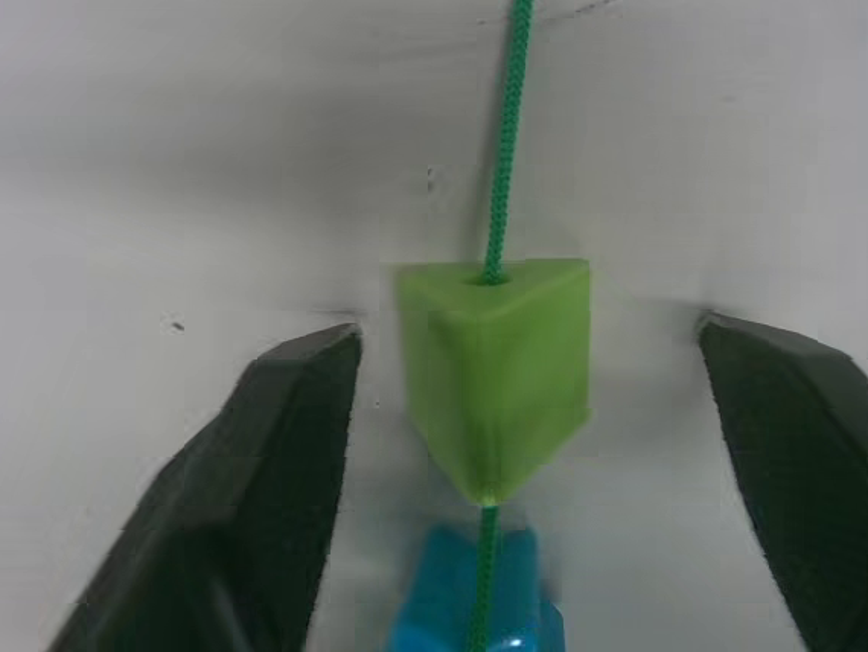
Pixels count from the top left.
1. Width across the light green block at (495, 354), please.
2.9 cm.
